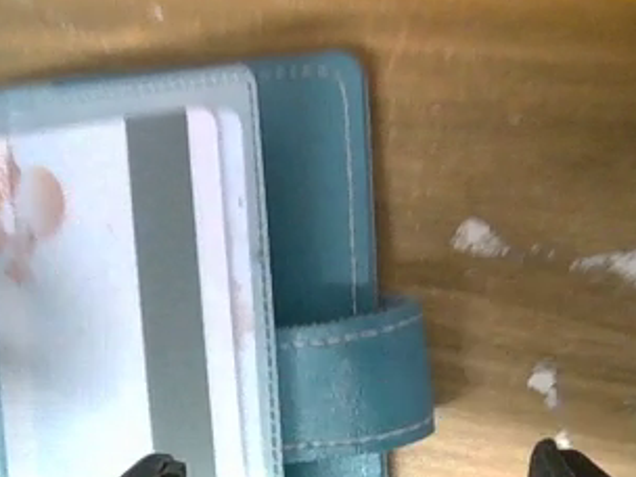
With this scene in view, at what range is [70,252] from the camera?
145mm

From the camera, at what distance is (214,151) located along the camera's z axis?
132 millimetres

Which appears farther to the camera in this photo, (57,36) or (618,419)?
(57,36)

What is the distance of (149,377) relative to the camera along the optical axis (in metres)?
0.14

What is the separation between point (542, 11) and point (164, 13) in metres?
0.07

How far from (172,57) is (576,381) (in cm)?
9.1

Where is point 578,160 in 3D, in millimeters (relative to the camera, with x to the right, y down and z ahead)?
(42, -13, 129)

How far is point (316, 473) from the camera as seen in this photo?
0.14m

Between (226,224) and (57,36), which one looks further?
(57,36)

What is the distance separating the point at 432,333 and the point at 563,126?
0.04 metres

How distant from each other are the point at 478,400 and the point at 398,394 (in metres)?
0.02

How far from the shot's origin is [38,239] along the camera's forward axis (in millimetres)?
149

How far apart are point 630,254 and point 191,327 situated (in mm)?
72

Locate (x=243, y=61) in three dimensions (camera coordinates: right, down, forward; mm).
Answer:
(-13, -32, 146)

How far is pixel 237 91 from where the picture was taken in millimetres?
129

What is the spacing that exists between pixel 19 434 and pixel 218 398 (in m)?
0.04

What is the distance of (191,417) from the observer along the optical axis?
0.14 m

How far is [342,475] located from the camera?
14.1 centimetres

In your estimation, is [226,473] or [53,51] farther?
[53,51]

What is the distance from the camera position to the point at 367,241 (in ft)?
0.44

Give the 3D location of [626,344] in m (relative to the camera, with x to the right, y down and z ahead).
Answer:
(0.049, 0.017, 0.129)
